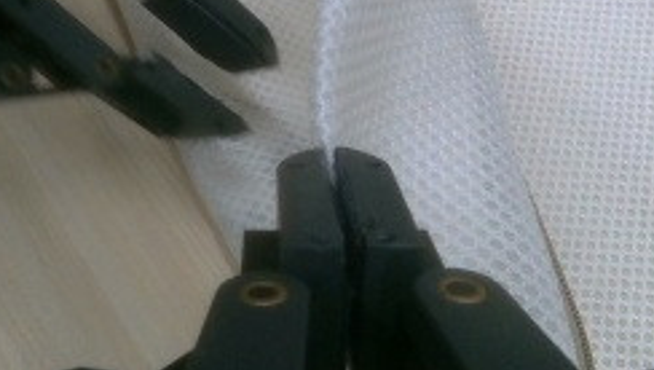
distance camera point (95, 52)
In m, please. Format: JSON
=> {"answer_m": 0.144}
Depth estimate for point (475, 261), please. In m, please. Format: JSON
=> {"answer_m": 0.154}
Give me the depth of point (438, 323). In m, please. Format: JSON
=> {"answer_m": 0.066}
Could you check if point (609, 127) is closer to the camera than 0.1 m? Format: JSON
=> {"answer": false}
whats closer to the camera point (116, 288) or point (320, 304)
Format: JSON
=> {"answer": "point (320, 304)"}
